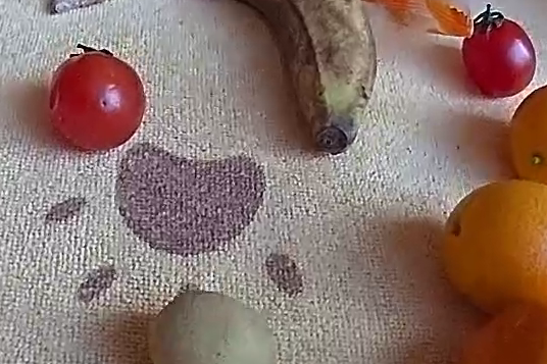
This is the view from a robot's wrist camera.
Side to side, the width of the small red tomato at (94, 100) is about 0.028m.
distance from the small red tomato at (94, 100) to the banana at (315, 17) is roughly 0.078m
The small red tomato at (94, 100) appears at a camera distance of 0.169m.
